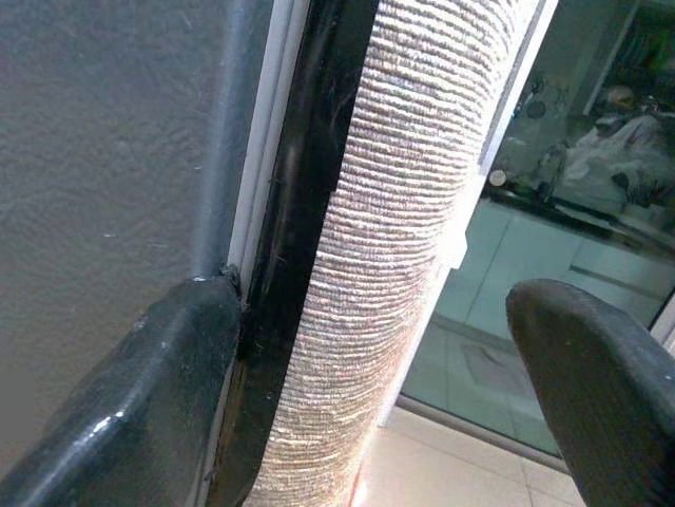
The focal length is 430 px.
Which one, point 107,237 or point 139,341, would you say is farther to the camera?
point 107,237

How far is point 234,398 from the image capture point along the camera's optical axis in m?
0.10

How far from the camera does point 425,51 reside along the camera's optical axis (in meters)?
0.07

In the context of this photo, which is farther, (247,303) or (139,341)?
(247,303)

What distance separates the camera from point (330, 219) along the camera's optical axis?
0.09 meters

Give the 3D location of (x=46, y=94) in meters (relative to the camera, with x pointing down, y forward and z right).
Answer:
(-0.032, 0.084, -0.058)

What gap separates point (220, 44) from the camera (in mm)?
76

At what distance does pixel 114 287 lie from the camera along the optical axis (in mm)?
100

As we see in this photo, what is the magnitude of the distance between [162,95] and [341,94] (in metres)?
0.03

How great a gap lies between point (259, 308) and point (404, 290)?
33 millimetres

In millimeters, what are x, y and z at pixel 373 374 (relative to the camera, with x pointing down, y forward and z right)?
(30, 112, 8)

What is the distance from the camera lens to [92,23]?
0.261ft

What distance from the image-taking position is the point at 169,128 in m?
0.08

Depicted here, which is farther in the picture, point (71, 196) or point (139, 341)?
point (71, 196)

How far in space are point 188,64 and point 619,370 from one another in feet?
0.29

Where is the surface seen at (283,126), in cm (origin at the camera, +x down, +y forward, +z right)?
(-2.4, 8.0, -1.1)

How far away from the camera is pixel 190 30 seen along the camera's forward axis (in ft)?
0.25

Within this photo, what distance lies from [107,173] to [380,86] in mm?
59

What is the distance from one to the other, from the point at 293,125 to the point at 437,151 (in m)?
0.03

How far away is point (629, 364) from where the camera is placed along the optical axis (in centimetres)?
6.5

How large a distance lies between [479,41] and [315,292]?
0.194ft
